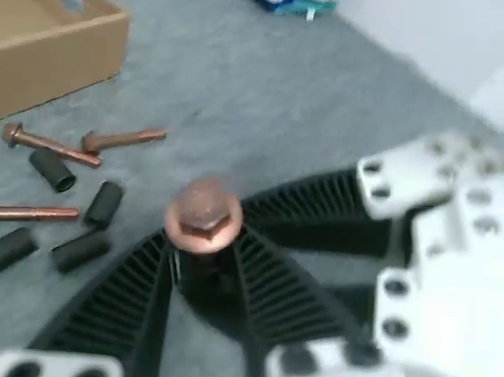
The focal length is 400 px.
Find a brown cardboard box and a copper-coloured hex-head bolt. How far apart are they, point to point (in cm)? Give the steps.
Brown cardboard box: pixel (17, 50), depth: about 29.0 cm
Copper-coloured hex-head bolt: pixel (204, 215), depth: about 10.3 cm
Difference across the image: about 17.1 cm
Depth difference = 29.0 - 10.3 = 18.7 cm
Straight-line distance = sqrt(difference across the image^2 + depth difference^2) = sqrt(17.1^2 + 18.7^2) = 25.3 cm
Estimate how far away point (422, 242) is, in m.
0.10
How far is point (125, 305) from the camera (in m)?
0.09
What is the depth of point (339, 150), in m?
0.44
